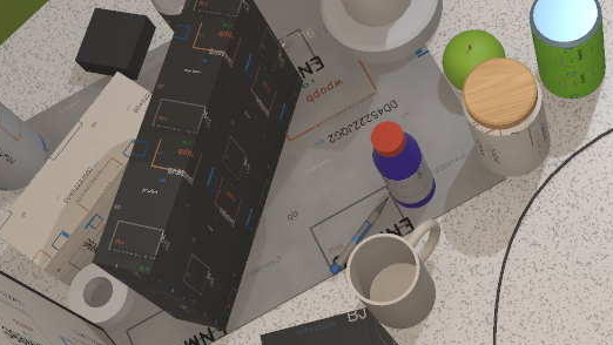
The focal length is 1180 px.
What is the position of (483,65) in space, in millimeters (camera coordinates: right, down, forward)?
(159, -97, 1058)

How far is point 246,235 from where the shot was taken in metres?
1.178

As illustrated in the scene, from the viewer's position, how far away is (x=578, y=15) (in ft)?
3.492

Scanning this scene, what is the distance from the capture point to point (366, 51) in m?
1.208

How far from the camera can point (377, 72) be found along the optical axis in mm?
1232

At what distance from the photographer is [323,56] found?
4.117ft

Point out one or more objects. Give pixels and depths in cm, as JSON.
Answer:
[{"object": "bottle", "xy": [402, 166], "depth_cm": 107.5}, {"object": "pen", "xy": [357, 238], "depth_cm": 116.2}]

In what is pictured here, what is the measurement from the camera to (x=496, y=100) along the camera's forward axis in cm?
104.3

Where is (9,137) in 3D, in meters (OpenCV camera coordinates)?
(-0.302, -0.036, 1.223)

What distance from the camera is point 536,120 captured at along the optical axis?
105.5 centimetres

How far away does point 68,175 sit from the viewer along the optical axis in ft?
3.953
